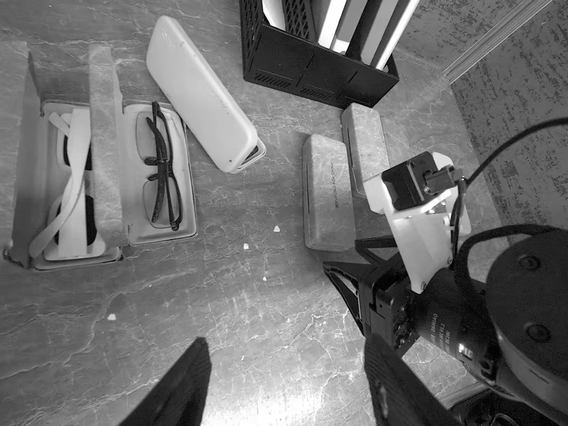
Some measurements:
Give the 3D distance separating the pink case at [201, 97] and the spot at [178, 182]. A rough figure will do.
about 0.09 m

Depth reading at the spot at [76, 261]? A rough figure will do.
about 0.22 m

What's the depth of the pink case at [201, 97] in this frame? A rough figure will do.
about 0.27 m

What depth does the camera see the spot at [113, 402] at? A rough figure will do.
about 0.21 m

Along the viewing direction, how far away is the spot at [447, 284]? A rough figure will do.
about 0.18 m

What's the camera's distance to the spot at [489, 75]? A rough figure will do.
about 0.67 m

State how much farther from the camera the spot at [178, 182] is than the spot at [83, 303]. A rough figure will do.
about 0.06 m

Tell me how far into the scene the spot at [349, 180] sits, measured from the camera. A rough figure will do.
about 0.36 m

